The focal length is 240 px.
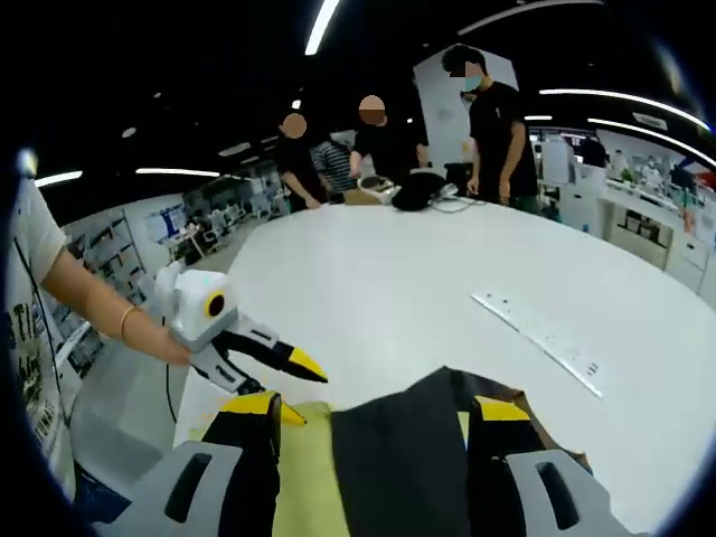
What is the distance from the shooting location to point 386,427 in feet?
0.718

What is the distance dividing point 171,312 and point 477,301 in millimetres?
437

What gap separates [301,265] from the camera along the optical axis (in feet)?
2.266

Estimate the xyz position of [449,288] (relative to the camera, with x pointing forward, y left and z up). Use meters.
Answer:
(0.435, -0.153, -0.004)

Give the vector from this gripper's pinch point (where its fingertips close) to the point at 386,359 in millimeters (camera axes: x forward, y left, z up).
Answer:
(189, -13, -47)

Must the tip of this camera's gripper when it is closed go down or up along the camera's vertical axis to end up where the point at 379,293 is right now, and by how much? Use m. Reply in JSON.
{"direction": "up", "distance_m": 0.040}

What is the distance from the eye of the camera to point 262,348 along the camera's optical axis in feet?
0.751

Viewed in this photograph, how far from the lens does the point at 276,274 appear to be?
2.202 ft

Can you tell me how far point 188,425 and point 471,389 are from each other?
41.3cm

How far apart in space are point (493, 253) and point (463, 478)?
50.7 centimetres

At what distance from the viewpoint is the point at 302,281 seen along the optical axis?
1.948 feet

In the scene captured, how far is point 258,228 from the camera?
1.499m

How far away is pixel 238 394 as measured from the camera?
0.186 m

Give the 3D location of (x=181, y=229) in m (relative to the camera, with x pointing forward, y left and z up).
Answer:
(4.207, 4.412, 1.324)

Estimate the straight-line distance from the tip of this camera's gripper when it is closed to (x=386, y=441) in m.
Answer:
0.130

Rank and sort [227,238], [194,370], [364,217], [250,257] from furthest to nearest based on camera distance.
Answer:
[227,238], [364,217], [250,257], [194,370]

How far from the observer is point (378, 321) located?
39.5cm

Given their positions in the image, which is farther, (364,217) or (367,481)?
(364,217)

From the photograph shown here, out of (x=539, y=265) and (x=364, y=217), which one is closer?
(x=539, y=265)

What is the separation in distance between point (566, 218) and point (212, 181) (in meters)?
6.845

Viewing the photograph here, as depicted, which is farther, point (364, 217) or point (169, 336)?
point (364, 217)

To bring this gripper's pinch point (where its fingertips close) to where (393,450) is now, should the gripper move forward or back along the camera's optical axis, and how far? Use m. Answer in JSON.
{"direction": "forward", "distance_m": 0.068}

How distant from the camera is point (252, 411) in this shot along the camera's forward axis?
0.260ft

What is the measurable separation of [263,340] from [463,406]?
0.230 m

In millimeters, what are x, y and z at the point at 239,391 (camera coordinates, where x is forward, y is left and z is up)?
(186, 122, -100)

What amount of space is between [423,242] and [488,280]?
0.896 feet

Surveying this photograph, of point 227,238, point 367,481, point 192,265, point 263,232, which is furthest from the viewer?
point 227,238
